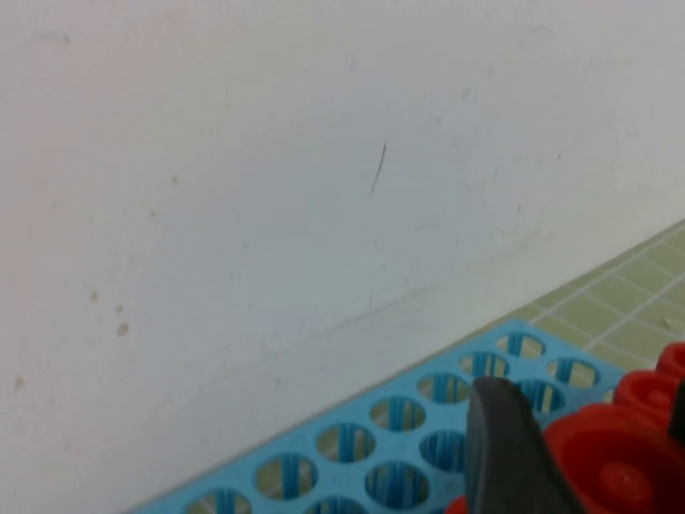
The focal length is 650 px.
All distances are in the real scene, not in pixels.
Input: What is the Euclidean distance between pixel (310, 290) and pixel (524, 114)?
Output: The distance is about 166 millimeters.
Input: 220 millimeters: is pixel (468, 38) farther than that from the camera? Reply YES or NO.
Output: YES.
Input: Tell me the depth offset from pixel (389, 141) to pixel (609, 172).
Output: Looks like 166 millimeters.
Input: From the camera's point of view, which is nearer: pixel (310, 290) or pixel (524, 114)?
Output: Pixel (310, 290), by the look of it.
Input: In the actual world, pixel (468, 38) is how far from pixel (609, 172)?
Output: Close to 212 millimeters.
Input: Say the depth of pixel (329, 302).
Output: Maybe 330 millimeters.
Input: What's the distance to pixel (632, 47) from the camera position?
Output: It's roughly 424 millimeters from the lens.
